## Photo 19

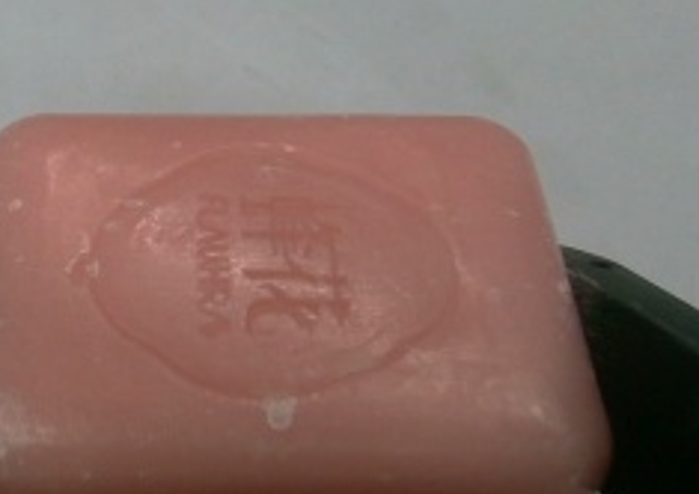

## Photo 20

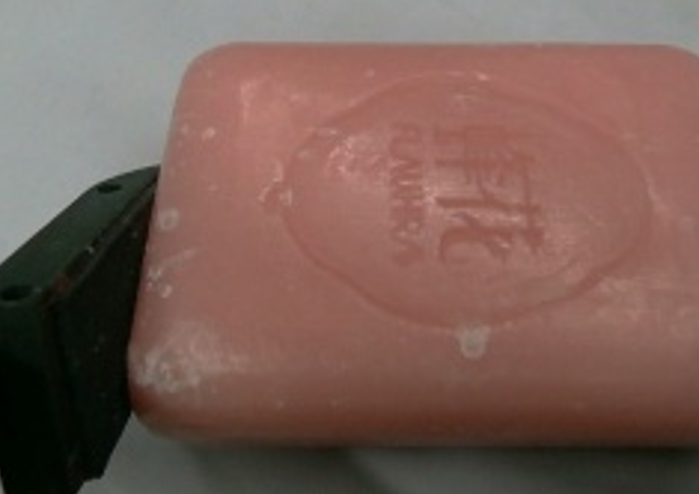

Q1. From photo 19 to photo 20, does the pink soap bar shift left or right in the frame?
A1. right

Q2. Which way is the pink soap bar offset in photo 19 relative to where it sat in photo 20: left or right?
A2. left

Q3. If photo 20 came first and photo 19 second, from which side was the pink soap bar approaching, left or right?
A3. right

